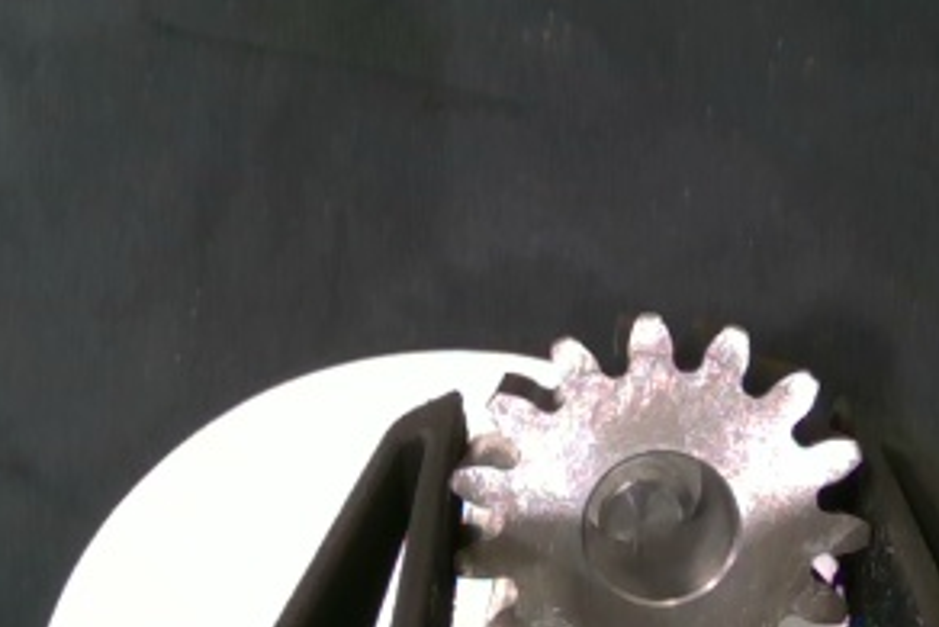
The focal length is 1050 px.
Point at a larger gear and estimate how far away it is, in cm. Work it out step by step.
Position in the image: (654, 525)
Edges: (478, 534), (817, 506)
Span in pixels = sqrt((817 - 478)^2 + (534 - 506)^2) = 340 px
Real span: about 3.4 cm
Distance = focal length * real span / span in pixels = 1050 * 3.4 / 340 = 10.5 cm
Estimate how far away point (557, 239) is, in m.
0.16
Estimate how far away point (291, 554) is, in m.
0.15
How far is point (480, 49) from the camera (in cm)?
16.1
